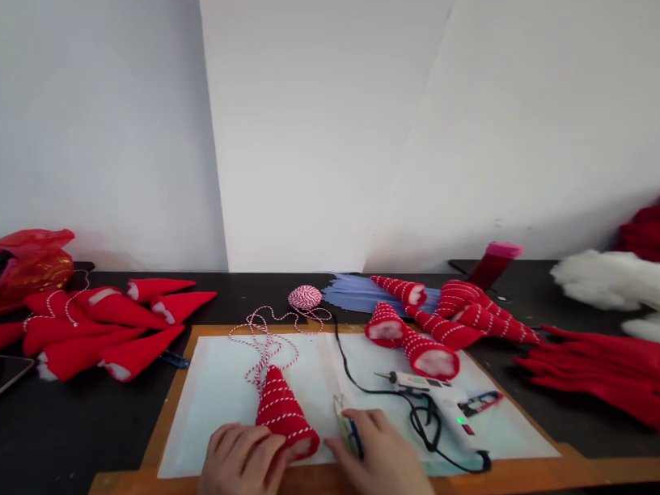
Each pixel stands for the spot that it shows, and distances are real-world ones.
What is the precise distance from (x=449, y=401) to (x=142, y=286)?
0.657 m

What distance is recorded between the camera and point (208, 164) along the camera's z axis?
0.562 m

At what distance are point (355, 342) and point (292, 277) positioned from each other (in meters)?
0.309

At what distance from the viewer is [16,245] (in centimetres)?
47.0

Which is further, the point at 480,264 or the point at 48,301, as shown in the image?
the point at 480,264

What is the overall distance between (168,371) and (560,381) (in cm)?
68.2

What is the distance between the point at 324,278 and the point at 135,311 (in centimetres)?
49.3

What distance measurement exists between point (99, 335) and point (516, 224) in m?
1.276

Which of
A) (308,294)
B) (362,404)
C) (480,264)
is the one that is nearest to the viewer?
(362,404)

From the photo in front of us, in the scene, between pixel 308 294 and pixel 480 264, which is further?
pixel 480 264

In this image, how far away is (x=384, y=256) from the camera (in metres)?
0.908

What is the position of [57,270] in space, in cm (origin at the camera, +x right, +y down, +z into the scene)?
(-68.8, 7.4, 52.5)

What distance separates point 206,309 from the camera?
22.12 inches

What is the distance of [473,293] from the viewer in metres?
0.694

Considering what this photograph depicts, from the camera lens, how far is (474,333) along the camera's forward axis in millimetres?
552

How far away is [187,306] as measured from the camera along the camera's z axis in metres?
0.500

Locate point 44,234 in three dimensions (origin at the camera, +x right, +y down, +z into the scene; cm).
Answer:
(-75.3, -4.9, 54.8)

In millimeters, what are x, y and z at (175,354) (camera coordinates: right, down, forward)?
(-288, 268, 417)

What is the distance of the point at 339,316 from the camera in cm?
60.9

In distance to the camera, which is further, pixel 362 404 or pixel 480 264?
pixel 480 264

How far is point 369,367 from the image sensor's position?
0.464 m

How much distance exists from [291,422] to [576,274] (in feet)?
3.019

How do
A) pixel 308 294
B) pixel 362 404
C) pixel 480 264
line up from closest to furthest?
pixel 362 404 < pixel 308 294 < pixel 480 264
